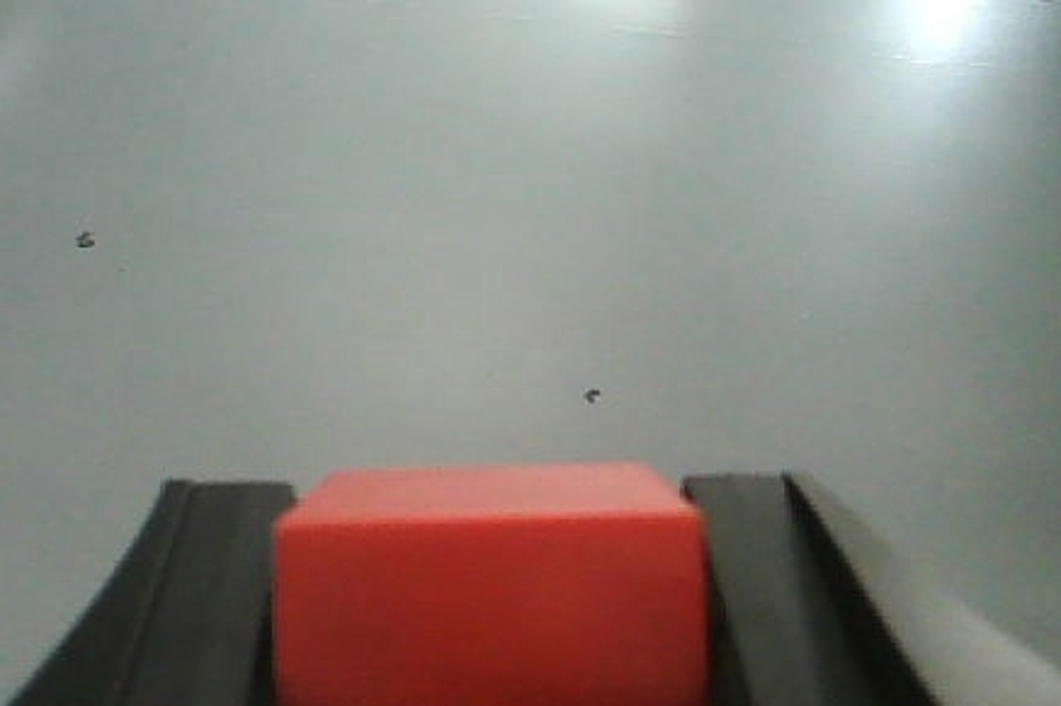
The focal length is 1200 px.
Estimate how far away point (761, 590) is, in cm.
9.6
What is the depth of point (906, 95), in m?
2.006
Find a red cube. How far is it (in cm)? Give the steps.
Pixel: (491, 624)
Endpoints: (275, 658), (705, 658)
Size in pixels = 705 − 275 = 430 px
True size ≈ 3.3 cm
Depth = focal length × true size ÷ size in pixels = 1200 × 3.3 ÷ 430 = 9.2 cm
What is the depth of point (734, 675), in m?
0.091
